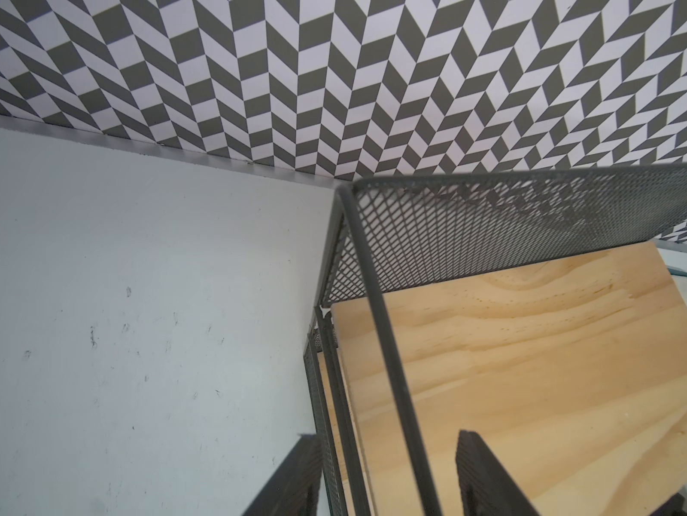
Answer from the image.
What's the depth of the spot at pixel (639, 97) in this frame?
The depth is 280 mm.
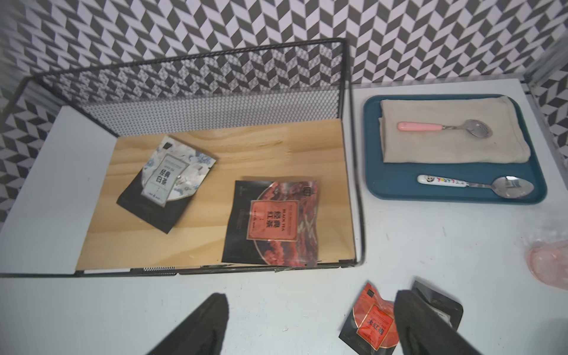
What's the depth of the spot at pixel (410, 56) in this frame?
The depth is 432 mm.
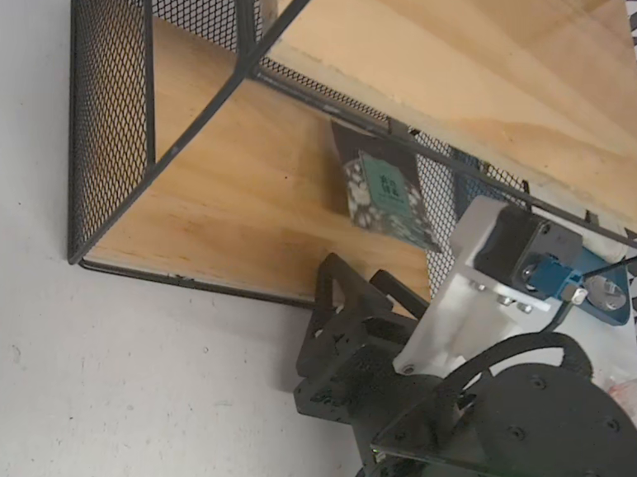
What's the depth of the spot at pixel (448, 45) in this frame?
The depth is 244 mm.
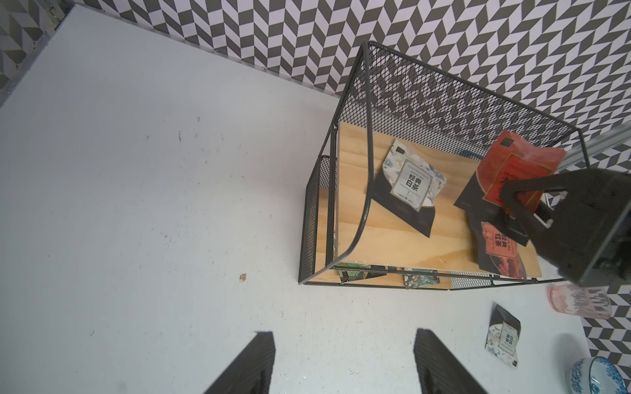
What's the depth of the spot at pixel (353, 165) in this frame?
The depth is 253 mm.
